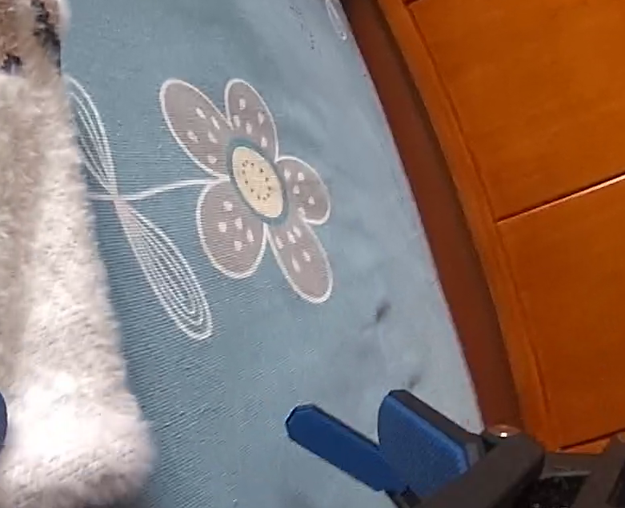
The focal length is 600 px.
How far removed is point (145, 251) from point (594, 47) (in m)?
0.54

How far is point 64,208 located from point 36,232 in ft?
0.05

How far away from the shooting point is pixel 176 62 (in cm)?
31.5

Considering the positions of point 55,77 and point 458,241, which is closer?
point 55,77

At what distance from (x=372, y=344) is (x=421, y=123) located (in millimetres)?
300

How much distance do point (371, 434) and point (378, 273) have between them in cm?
13.7

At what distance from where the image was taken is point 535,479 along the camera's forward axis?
93 mm

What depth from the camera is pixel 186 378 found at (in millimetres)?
243

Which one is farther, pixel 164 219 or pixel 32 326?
pixel 164 219

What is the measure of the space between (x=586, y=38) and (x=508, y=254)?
9.80 inches

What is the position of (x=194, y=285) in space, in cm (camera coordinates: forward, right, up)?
(27.0, -5.4, -1.4)

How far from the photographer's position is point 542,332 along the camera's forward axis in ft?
1.98

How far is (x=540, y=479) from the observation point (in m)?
0.09

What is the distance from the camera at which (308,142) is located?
17.17 inches

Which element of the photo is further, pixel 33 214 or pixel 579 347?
pixel 579 347

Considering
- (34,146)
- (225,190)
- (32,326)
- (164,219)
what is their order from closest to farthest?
(32,326) → (34,146) → (164,219) → (225,190)

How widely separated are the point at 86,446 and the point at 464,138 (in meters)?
0.55

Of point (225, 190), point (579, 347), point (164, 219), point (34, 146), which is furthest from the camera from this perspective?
point (579, 347)

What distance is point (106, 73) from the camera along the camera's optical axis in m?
0.26

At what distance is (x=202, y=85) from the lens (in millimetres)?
334

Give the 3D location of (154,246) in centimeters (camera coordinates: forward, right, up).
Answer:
(25.3, -6.8, 0.4)

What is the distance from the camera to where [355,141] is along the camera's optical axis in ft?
1.72

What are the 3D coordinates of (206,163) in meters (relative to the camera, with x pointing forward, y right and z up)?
(0.311, -0.056, 0.048)
